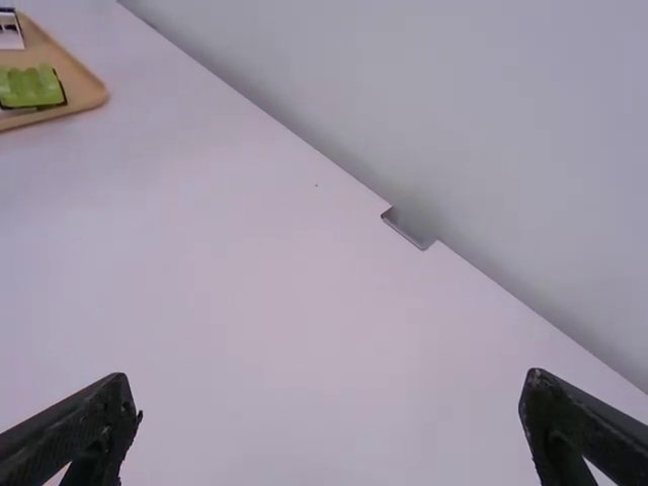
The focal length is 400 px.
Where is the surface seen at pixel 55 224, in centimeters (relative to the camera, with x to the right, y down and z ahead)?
(-24.3, -2.1, 35.4)

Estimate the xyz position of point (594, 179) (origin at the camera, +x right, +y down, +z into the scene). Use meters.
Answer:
(0.231, -0.058, 0.336)

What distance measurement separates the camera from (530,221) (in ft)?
1.288

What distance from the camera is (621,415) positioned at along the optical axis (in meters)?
0.069

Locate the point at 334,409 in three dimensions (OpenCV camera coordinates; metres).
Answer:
(0.007, 0.122, 0.298)

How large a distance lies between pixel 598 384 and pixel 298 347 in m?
0.284

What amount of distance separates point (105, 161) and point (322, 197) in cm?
23.5

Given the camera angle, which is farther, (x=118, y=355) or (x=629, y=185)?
(x=629, y=185)

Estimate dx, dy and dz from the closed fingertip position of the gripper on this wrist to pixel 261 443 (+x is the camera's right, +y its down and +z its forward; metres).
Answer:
(-0.044, 0.100, 0.177)

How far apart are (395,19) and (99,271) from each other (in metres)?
0.360

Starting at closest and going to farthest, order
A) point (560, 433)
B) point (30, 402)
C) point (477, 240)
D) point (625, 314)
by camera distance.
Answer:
point (560, 433)
point (30, 402)
point (625, 314)
point (477, 240)

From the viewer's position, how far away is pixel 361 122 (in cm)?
47.4

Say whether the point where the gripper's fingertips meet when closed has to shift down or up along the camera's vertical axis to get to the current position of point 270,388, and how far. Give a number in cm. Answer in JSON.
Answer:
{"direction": "down", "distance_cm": 7.1}

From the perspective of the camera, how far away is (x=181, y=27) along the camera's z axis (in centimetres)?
61.8

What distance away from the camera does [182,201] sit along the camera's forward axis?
404mm

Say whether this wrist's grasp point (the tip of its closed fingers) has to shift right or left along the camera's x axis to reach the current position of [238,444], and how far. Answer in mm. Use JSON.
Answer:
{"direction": "left", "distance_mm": 60}

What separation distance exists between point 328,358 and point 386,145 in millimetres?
264

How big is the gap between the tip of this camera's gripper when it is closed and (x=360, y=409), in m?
0.227

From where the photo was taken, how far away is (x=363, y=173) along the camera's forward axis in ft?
1.674

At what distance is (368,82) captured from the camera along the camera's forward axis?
442 mm

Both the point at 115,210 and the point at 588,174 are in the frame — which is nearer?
the point at 588,174

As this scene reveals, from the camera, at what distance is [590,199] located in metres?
0.346

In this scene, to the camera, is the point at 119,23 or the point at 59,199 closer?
the point at 59,199

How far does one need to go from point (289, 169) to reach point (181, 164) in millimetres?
121

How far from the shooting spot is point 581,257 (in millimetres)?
375

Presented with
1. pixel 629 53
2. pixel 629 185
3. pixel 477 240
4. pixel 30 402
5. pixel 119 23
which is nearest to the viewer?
pixel 30 402

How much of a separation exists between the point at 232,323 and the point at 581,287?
33.6 centimetres
